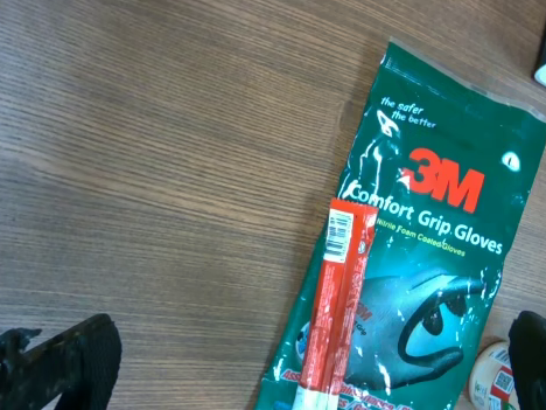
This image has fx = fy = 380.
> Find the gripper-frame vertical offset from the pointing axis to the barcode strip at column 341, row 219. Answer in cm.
4.5 centimeters down
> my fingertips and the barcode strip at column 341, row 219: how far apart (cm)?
Approximately 15.1 centimeters
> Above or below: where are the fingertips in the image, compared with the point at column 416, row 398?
Above
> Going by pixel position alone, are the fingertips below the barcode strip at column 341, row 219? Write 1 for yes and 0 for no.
1
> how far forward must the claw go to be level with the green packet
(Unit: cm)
Approximately 17.5 centimeters
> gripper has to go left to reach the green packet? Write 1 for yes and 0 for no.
0
